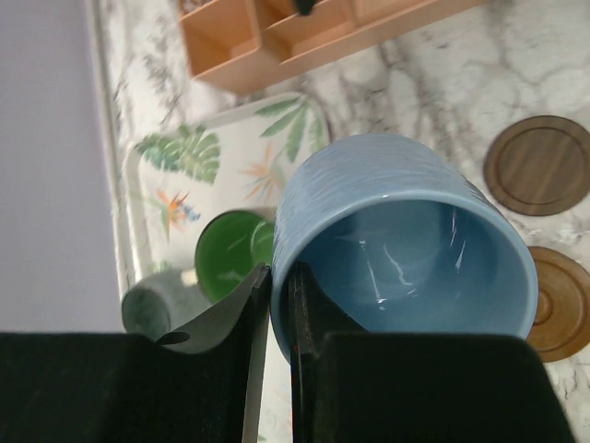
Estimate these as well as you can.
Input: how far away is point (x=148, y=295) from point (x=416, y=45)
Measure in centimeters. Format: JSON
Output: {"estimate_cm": 40}
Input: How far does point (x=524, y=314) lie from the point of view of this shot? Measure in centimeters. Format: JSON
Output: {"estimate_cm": 13}
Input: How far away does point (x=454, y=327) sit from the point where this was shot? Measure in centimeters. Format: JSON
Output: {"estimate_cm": 16}
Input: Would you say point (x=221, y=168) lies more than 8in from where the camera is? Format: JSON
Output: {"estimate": true}
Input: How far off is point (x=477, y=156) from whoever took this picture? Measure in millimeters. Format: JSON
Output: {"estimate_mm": 349}
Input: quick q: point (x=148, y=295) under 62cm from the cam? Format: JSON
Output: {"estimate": true}
